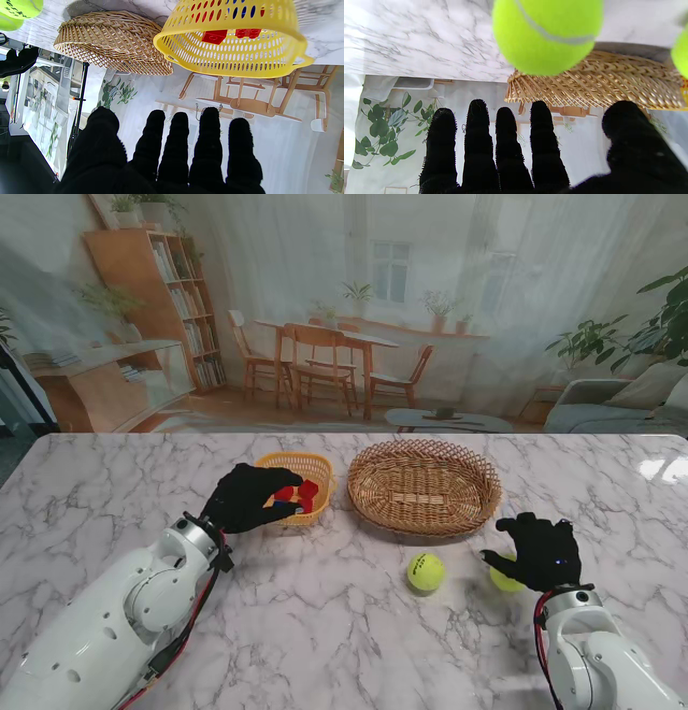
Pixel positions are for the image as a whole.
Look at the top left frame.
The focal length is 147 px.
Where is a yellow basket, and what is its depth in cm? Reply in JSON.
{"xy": [231, 45], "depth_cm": 25.5}
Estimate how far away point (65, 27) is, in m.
0.286
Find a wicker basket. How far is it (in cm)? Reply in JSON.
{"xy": [112, 40], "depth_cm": 23.4}
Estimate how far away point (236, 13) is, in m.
0.123
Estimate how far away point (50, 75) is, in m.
2.006
